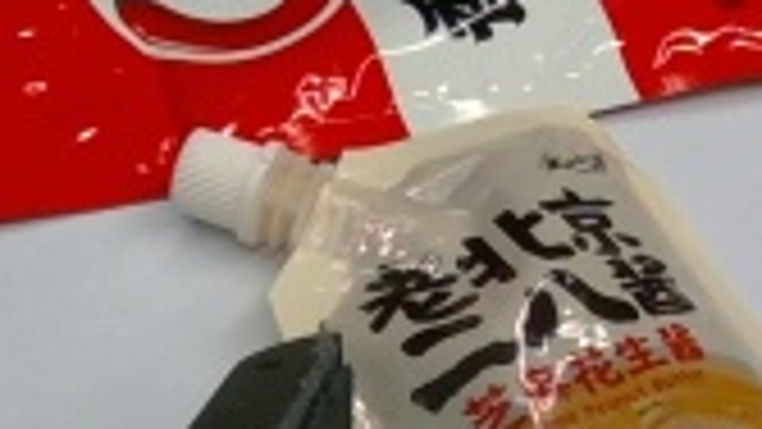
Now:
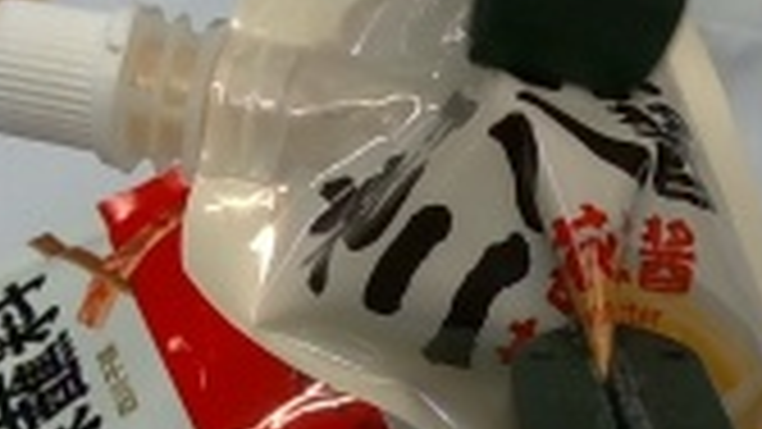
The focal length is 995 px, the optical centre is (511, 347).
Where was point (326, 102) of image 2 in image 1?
out of view
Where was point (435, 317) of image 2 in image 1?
out of view
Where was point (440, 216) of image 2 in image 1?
out of view
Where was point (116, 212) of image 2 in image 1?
out of view
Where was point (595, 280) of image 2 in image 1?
out of view
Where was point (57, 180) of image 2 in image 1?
out of view
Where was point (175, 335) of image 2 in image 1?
out of view
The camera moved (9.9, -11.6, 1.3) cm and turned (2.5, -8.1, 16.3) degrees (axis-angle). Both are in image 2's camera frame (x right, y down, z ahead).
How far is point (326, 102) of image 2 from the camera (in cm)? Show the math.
Same point in image 1: out of view, so can't triangulate
Depth: about 10.6 cm
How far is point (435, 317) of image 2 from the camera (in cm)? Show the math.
Same point in image 1: out of view, so can't triangulate
Depth: about 10.3 cm
